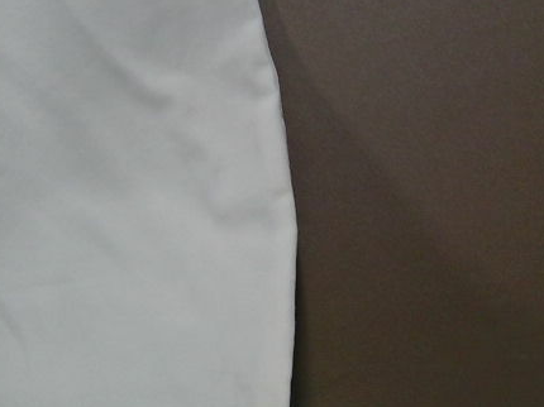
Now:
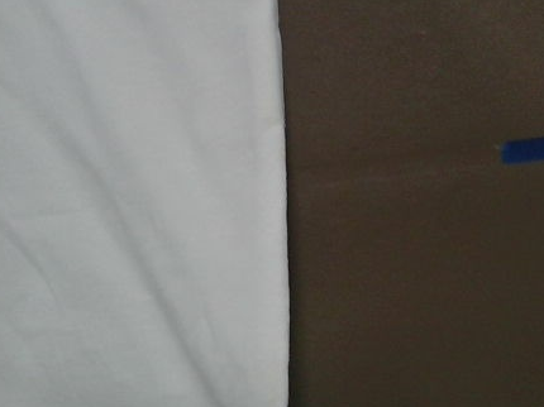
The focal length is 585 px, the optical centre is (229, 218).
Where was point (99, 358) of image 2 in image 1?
out of view
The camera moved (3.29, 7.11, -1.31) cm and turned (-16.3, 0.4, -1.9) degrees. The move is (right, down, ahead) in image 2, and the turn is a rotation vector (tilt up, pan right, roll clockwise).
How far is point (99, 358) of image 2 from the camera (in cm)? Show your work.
Same point in image 1: out of view, so can't triangulate
Depth by eye ~ 28.5 cm
